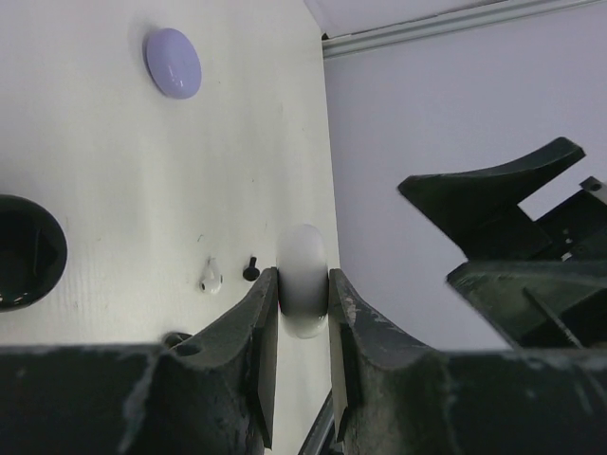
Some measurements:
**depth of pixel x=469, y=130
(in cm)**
75.7 centimeters

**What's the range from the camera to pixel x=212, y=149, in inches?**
13.3 inches

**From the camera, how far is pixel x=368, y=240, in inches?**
32.9 inches

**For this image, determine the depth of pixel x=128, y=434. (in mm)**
30 millimeters

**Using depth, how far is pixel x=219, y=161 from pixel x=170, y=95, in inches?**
3.3 inches

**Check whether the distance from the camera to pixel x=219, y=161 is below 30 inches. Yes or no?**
Yes

